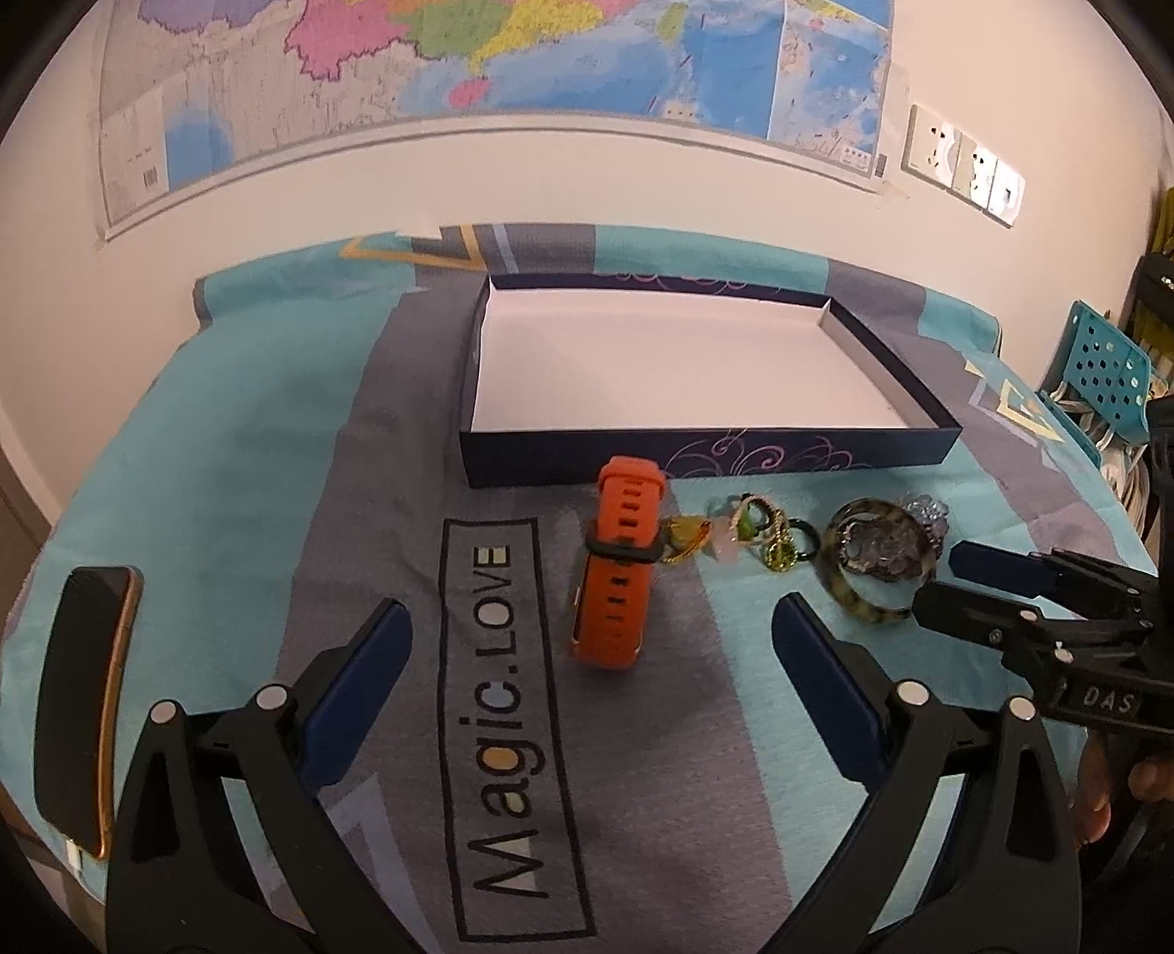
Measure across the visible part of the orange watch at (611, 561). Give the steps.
Physical size ~ 1.7 cm
Edge pixels: (587, 558), (652, 567)
Size in pixels = sqrt((652 - 587)**2 + (567 - 558)**2) = 66 px
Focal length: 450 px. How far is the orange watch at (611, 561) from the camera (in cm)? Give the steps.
Depth = focal length * physical size / size in pixels = 450 * 1.7 / 66 = 11.6 cm
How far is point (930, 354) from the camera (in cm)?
35.7
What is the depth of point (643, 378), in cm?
26.6
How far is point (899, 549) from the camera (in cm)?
17.5
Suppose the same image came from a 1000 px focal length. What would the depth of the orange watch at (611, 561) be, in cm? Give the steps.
Depth = focal length * physical size / size in pixels = 1000 * 1.7 / 66 = 25.8 cm
